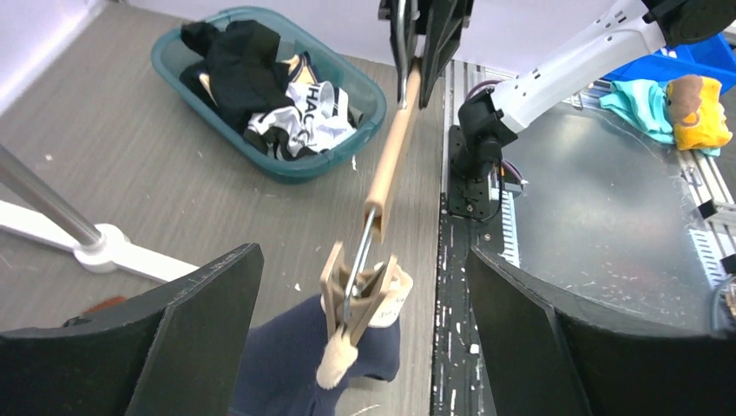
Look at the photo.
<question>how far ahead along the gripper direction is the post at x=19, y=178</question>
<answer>About 15.4cm.</answer>
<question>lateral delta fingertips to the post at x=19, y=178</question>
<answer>Left 31.0cm.</answer>
